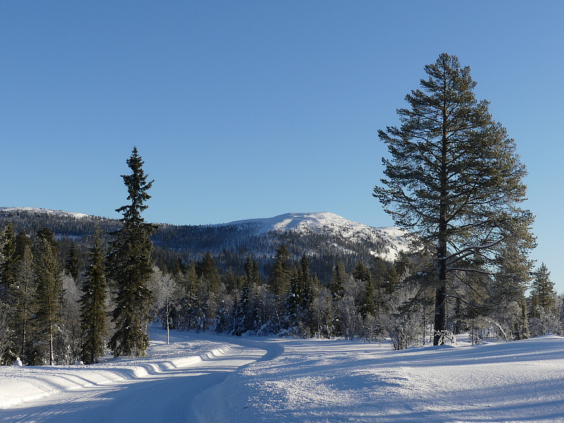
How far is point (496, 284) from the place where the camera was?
50.4 ft

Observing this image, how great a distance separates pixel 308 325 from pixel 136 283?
124ft

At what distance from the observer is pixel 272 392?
877 centimetres

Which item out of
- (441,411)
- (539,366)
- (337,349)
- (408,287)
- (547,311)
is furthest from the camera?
(547,311)

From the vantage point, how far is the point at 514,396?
6.18 metres

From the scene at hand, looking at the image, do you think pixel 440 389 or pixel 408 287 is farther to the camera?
pixel 408 287

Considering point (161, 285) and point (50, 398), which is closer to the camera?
point (50, 398)

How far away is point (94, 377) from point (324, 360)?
9711 millimetres

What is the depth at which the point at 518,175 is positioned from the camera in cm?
1551

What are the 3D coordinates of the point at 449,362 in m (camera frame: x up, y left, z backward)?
(-3.73, -4.15, -9.44)

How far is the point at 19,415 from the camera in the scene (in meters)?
9.73

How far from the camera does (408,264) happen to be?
1912cm

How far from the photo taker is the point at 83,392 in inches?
523

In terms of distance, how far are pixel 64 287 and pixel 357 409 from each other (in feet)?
164

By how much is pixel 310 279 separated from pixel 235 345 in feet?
64.2

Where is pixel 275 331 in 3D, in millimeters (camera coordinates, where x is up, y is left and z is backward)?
(-22233, 1142, -70407)

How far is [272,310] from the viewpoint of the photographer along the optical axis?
77201mm

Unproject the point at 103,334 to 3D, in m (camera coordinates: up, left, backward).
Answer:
(-11.15, 16.17, -34.49)

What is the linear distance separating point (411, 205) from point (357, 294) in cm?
4497

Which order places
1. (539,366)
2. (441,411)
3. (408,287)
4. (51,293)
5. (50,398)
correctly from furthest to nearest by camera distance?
(51,293) > (408,287) > (50,398) > (539,366) > (441,411)

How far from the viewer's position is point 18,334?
116ft

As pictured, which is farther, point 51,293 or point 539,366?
point 51,293

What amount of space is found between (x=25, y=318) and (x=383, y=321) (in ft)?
110
